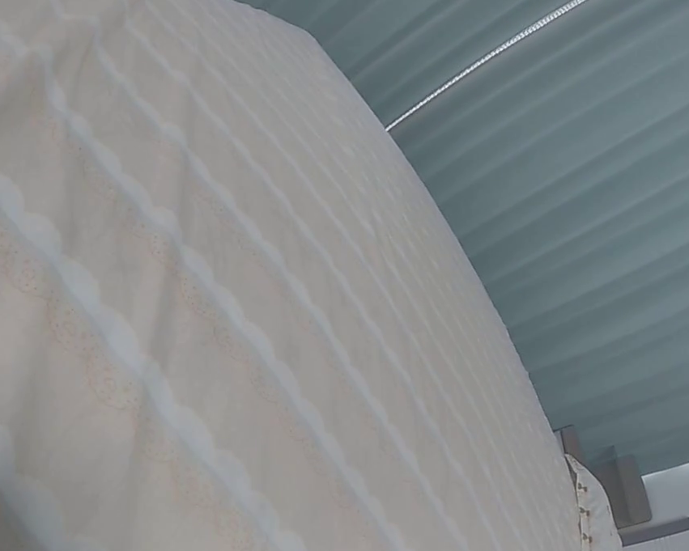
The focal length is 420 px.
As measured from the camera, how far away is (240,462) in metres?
0.18

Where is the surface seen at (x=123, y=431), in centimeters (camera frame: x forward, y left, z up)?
(14.1, 8.6, -5.9)

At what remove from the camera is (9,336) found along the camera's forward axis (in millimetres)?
121

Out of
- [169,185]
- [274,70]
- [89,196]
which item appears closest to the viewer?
[89,196]

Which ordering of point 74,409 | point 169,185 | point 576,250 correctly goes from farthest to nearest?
point 576,250
point 169,185
point 74,409

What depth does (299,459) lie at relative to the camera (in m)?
0.22

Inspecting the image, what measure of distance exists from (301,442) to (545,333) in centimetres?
157.2

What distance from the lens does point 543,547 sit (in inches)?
25.75

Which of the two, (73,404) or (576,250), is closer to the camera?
(73,404)

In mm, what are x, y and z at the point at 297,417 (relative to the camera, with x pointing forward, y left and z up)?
(239, 26, -83)

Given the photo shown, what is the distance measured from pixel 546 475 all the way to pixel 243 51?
102.0cm

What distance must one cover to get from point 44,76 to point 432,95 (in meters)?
1.35

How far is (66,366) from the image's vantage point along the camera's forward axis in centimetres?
13.5

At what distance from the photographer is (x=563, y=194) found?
55.86 inches

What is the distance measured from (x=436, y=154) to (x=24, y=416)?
1479 millimetres

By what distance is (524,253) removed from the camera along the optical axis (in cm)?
150.6

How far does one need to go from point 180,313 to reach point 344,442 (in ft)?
0.47

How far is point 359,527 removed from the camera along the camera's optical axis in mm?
238

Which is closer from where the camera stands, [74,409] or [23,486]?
[23,486]

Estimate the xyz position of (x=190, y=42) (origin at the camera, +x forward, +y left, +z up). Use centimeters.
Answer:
(42.2, 14.5, 25.7)

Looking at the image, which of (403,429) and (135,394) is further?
(403,429)

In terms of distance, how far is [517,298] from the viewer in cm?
156.5

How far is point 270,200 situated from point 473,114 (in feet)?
4.06
